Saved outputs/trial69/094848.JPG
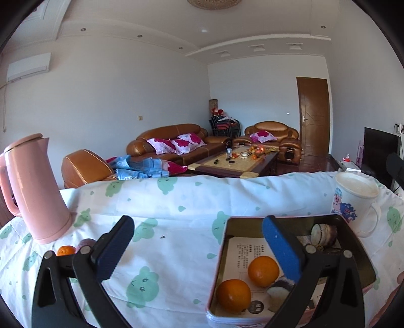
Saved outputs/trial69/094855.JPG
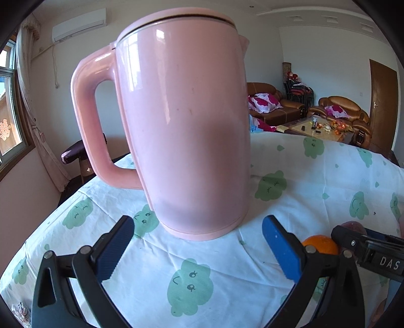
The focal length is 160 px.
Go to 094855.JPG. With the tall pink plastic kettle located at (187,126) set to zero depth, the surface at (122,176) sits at 6 cm.
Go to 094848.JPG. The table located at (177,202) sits 29 cm from the camera.
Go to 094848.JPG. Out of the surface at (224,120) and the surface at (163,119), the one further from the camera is the surface at (224,120).
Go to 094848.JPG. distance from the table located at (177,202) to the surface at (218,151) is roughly 283 cm
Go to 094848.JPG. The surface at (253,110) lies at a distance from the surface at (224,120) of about 86 cm.
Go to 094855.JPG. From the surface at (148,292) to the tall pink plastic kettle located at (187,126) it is 16 cm.
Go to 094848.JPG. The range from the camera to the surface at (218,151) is 305 cm.
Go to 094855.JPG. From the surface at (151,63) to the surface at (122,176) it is 13 cm.
